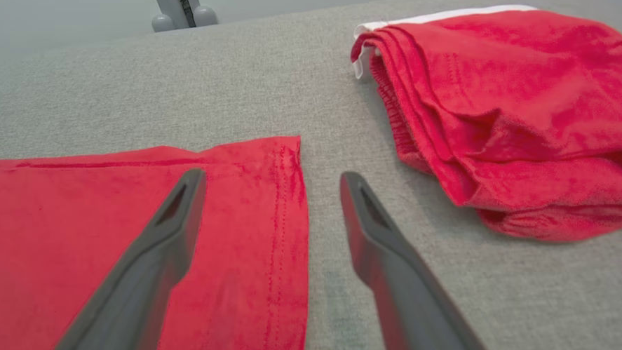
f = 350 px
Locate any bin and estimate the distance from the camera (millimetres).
I don't see any bin in this image.

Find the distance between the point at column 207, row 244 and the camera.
168 millimeters

